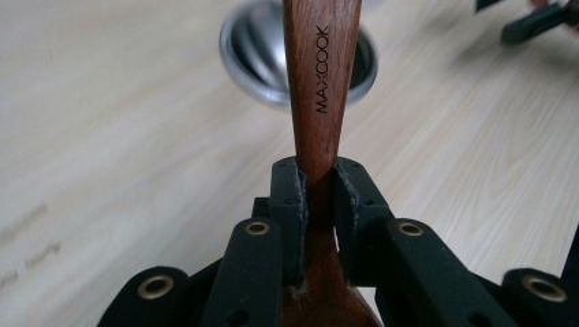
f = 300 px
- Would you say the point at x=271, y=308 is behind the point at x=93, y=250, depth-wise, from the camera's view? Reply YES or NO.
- NO
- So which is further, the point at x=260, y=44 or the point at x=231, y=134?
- the point at x=260, y=44
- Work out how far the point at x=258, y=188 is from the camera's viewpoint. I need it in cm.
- 20.9cm
